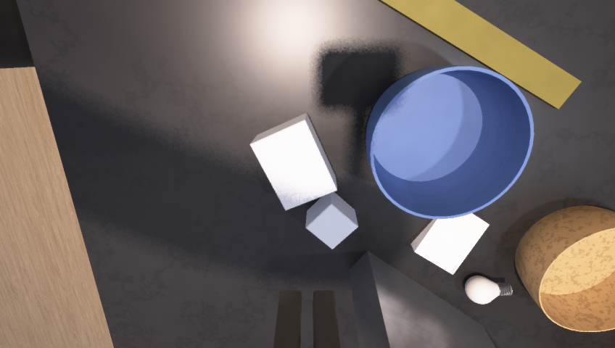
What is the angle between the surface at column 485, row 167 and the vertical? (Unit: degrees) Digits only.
6
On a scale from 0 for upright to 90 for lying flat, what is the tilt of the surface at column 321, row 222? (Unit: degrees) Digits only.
90
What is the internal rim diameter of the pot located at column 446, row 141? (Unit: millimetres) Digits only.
100
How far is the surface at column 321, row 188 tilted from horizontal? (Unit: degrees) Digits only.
0
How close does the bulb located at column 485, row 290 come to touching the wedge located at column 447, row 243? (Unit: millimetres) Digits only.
20
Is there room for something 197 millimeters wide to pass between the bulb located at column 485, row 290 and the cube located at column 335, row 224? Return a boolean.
false
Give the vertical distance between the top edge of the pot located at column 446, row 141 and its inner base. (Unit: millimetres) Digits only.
53
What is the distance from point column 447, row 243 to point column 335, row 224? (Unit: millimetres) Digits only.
112
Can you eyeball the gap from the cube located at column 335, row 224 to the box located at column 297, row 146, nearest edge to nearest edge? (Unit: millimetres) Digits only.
9
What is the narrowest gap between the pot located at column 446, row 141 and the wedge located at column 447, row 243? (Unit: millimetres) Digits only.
25
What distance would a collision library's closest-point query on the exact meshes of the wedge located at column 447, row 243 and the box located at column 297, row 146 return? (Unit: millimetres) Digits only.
99
